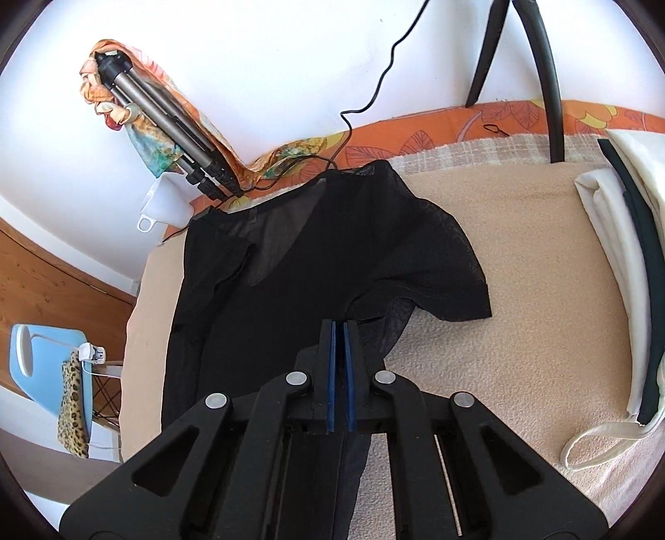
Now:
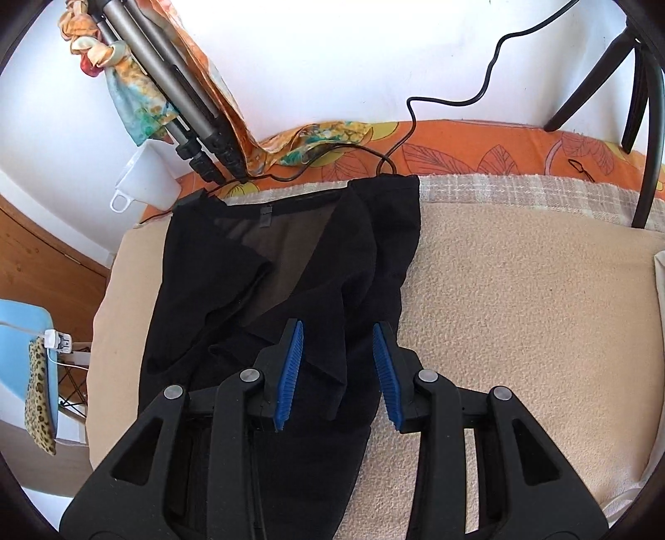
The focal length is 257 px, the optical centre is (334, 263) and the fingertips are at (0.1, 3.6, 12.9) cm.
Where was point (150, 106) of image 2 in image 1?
[163, 149]
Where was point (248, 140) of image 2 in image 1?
[239, 165]
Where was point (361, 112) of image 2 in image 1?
[316, 130]
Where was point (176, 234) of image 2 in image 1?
[191, 242]
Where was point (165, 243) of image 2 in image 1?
[185, 249]
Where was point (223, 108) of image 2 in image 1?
[216, 144]
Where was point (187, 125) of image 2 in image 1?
[192, 159]
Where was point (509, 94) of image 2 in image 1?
[424, 86]
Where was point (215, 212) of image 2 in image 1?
[220, 220]
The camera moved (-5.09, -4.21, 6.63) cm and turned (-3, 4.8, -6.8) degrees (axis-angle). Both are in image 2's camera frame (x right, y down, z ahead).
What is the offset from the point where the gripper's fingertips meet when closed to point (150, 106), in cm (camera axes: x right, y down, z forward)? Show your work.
Match in image 1: (163, 149)
Lens distortion: too large to triangulate
Depth by eye ≈ 15.1 cm
Right of the camera ≈ -16.4 cm
Down from the camera ≈ -14.0 cm
Offset = (right, down, depth) − fingertips = (-16.4, -14.0, 15.1) − (0.1, 3.6, 12.9) = (-16.5, -17.6, 2.2) cm
Would the fingertips close on that exact spot? no
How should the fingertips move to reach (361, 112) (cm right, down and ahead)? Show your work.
Match in image 1: (316, 130)
Lens distortion: too large to triangulate
Depth by eye ≈ 21.6 cm
Right of the camera ≈ 2.6 cm
Down from the camera ≈ -14.6 cm
Offset = (right, down, depth) − fingertips = (2.6, -14.6, 21.6) − (0.1, 3.6, 12.9) = (2.5, -18.2, 8.7) cm
Would the fingertips close on that exact spot? no
